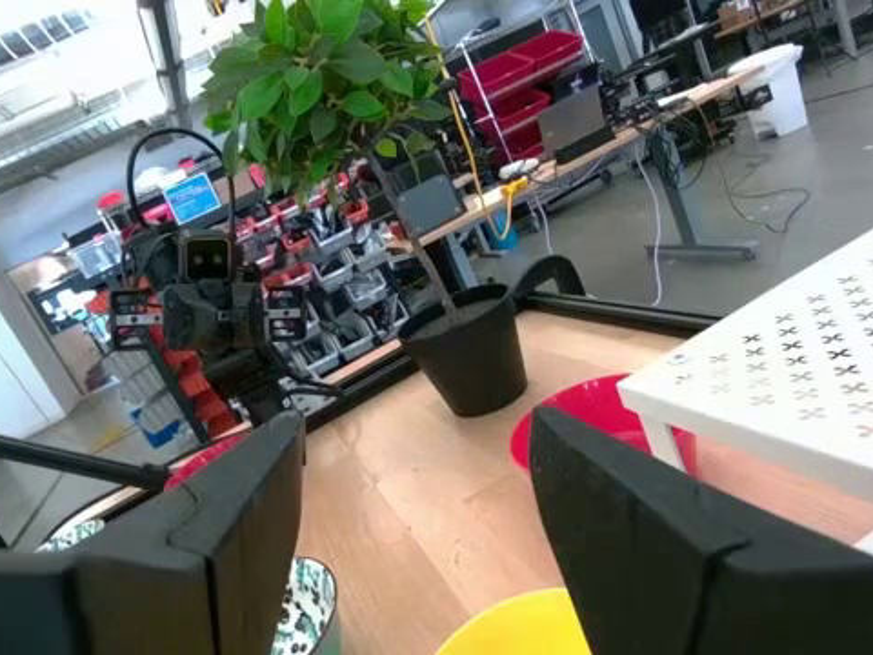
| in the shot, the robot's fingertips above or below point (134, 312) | below |
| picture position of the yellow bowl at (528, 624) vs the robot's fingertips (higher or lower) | lower |
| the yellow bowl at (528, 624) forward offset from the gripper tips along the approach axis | 4.8 in |
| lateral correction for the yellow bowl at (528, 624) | right |
